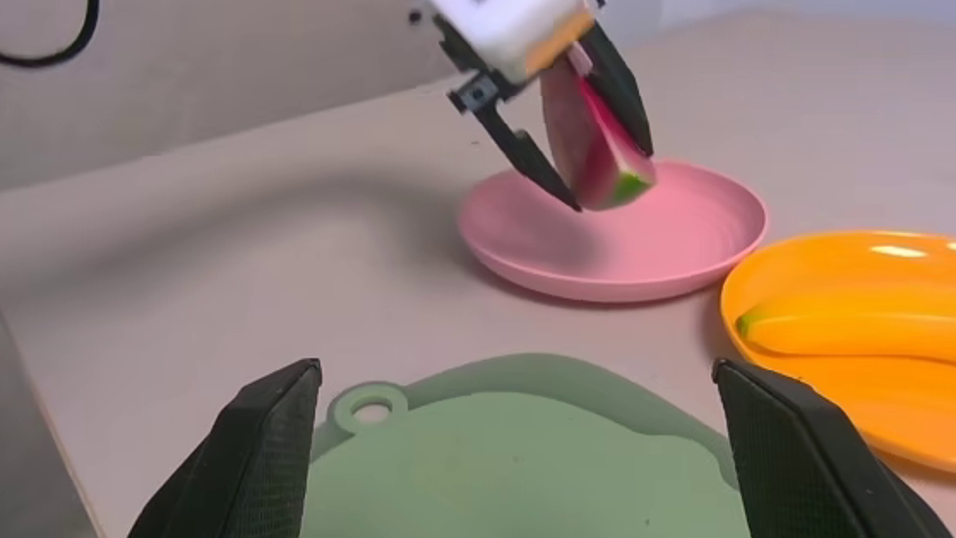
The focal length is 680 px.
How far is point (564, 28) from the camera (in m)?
0.313
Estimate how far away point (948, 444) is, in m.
0.279
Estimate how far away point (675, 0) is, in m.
1.133
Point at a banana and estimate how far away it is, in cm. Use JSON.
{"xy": [953, 324], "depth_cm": 31.6}
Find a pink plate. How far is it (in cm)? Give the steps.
Position in the image: (660, 247)
Opposite edges: (467, 243), (767, 223)
Apparent span = sqrt((767 - 467)^2 + (243 - 223)^2) = 301 px
True span: about 18.9 cm
Depth = focal length * true span / apparent span = 680 * 18.9 / 301 = 42.7 cm
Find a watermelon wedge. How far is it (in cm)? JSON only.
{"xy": [602, 163], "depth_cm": 34.8}
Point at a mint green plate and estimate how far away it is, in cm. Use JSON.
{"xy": [533, 513], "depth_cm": 27.7}
